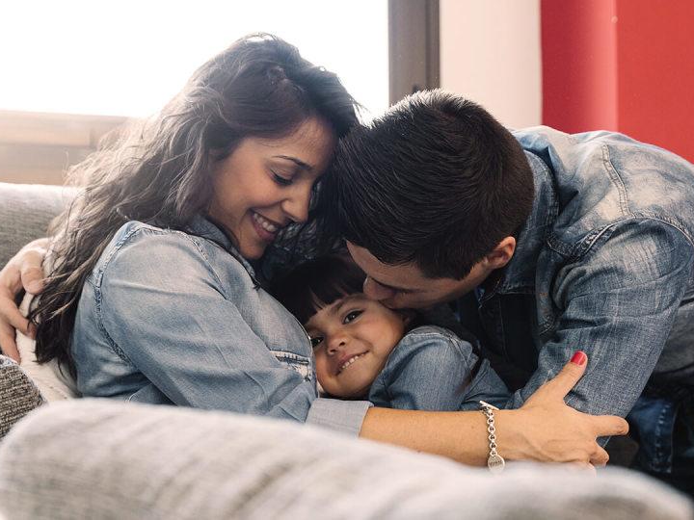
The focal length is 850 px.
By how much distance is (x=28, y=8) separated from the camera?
2.42 metres

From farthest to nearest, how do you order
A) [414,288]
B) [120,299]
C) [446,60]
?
[446,60] > [414,288] > [120,299]

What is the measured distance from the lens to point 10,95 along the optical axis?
2379 millimetres

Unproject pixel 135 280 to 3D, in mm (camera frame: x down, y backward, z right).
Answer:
(25, -1042, -258)

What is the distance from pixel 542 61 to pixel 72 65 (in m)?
1.58

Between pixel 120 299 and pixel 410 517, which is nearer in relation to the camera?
pixel 410 517

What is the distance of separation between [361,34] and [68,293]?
1.90 m

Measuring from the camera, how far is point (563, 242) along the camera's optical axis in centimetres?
119

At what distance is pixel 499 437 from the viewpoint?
1049 millimetres

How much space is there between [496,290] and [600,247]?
0.25 m

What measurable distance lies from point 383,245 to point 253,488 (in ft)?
2.68

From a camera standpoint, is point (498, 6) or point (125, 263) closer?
point (125, 263)

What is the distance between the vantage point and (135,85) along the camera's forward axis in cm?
252

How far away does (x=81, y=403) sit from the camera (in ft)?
1.55

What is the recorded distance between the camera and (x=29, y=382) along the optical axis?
949 millimetres

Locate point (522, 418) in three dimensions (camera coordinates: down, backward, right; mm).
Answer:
(200, -1061, 222)

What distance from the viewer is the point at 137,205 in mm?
1239

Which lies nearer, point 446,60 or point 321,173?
point 321,173

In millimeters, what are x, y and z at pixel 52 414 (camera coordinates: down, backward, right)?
(81, -451, -155)

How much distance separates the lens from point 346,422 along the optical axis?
1054 mm

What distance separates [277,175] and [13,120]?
1345mm

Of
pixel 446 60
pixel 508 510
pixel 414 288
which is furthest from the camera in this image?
pixel 446 60

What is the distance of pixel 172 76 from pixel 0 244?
126 centimetres
